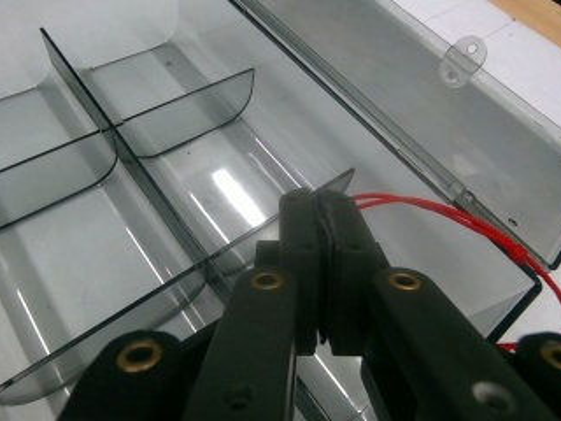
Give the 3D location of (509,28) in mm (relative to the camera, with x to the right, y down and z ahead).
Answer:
(145, -116, 240)

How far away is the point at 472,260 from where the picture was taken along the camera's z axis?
149 mm

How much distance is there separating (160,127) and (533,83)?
0.206m

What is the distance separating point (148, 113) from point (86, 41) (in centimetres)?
8.4

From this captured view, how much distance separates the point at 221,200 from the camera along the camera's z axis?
0.147m

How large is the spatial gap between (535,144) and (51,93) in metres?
0.226

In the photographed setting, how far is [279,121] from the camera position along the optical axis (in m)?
0.170

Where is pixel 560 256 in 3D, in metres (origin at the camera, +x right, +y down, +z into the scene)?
(0.115, 0.019, 0.155)

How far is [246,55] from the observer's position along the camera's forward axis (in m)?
0.168

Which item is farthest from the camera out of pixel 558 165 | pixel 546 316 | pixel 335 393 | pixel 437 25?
pixel 437 25

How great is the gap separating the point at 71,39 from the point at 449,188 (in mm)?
182

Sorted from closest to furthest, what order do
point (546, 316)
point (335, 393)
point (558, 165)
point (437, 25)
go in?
1. point (335, 393)
2. point (546, 316)
3. point (558, 165)
4. point (437, 25)

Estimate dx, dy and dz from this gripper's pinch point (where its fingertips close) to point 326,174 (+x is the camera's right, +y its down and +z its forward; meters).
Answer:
(0.010, -0.022, 0.048)

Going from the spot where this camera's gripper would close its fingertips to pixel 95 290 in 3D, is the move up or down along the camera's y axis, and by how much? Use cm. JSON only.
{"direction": "down", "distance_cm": 1.9}

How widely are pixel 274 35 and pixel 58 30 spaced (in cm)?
11.9

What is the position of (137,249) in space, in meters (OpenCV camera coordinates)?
(-0.050, 0.014, 0.133)

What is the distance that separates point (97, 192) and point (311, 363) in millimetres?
98

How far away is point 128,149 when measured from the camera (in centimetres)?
12.6

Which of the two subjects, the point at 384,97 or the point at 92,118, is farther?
the point at 384,97

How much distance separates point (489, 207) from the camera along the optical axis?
163mm

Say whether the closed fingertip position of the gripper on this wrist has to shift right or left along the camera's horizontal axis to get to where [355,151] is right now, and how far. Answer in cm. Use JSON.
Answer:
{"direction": "right", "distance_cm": 2.4}

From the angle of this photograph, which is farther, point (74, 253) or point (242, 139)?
point (242, 139)

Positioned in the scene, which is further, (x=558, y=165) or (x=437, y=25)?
(x=437, y=25)

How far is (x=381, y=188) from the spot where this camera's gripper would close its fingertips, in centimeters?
6.1

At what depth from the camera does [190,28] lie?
18.2 cm

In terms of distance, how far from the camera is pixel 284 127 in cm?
16.9

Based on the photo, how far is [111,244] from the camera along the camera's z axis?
0.132 metres
